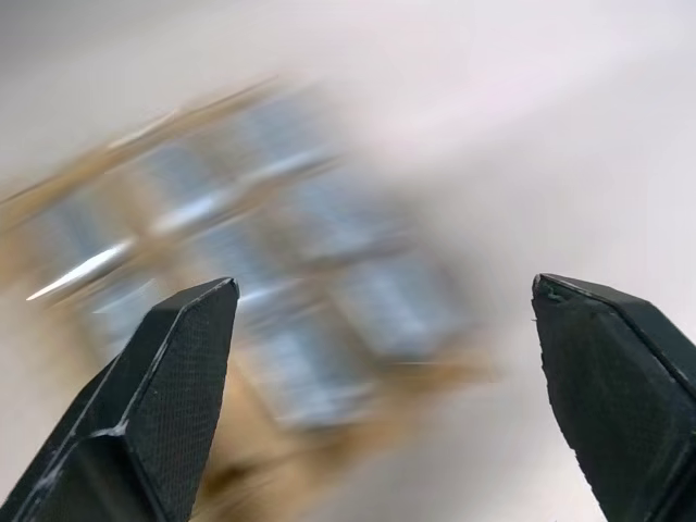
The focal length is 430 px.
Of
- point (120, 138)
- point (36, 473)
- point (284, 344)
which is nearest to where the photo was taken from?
point (36, 473)

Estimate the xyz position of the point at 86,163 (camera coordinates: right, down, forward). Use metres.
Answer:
(-0.113, -0.042, 0.189)

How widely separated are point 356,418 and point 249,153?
125mm

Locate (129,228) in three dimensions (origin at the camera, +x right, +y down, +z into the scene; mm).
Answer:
(-89, -13, 179)

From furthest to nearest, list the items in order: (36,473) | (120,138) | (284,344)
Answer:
(120,138)
(284,344)
(36,473)

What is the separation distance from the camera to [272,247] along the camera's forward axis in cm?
18.0

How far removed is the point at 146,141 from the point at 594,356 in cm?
19.2

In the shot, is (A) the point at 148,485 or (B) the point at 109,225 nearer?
(A) the point at 148,485

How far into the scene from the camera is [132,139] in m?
0.23

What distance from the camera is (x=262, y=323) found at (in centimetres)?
16.7

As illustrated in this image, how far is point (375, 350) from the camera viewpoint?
175 millimetres

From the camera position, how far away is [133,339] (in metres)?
0.07

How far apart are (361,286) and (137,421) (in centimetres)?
12.5

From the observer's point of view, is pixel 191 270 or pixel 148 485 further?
pixel 191 270

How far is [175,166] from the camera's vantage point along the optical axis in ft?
0.62

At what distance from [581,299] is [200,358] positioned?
71 mm

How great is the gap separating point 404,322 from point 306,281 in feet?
0.14

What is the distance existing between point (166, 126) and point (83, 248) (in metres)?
0.07

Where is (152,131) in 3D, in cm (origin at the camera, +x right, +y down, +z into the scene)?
(-8.7, -5.9, 19.8)

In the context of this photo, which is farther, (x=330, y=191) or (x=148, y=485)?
(x=330, y=191)

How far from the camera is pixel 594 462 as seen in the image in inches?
2.87

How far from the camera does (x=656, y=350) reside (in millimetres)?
63

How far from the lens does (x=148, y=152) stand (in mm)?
191
